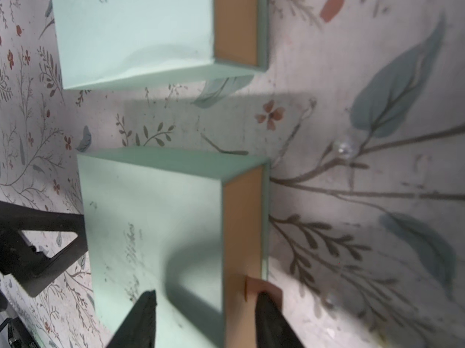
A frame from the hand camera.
- pointing at the box at 177,206: required horizontal and vertical move
(A) left by 0.4 inches; up by 1.4 inches (B) left by 0.4 inches; down by 1.4 inches
- (A)
- Determine the axial distance between the fingertips and the box at 177,206.
(A) 0.8 inches (B) 0.4 inches
- (B)
